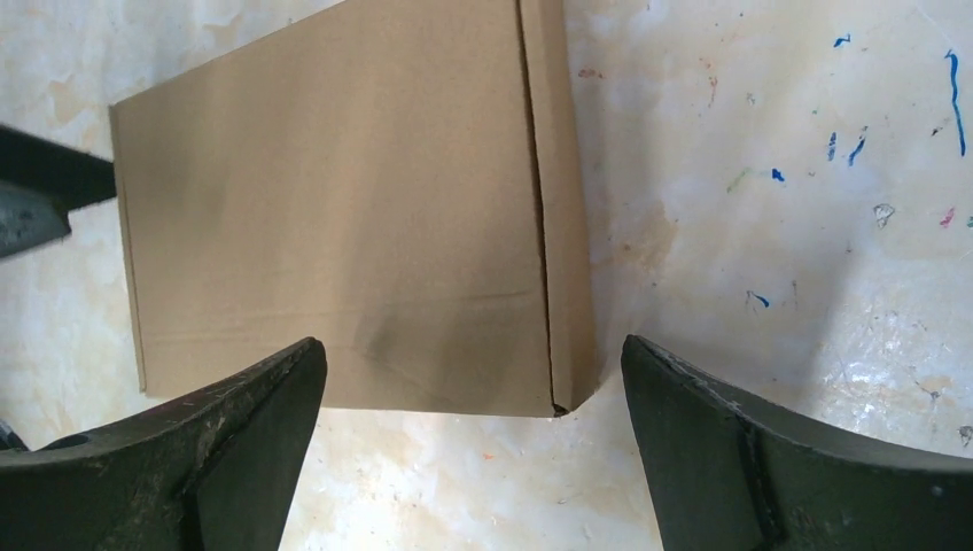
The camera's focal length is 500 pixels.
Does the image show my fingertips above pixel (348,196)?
No
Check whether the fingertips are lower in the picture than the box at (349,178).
Yes
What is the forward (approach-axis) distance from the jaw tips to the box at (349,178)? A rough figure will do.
2 in
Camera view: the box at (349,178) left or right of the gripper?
Left
